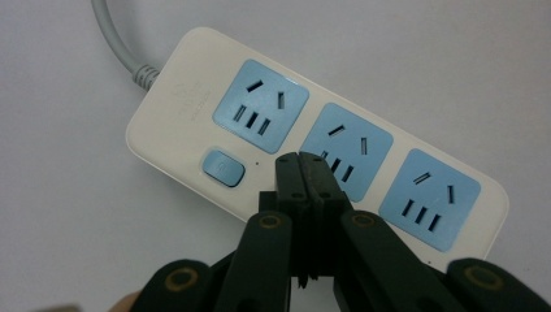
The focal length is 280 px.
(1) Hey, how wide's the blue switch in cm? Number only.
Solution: 1.1
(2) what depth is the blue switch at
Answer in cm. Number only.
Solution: 12.8
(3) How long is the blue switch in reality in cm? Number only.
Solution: 1.9
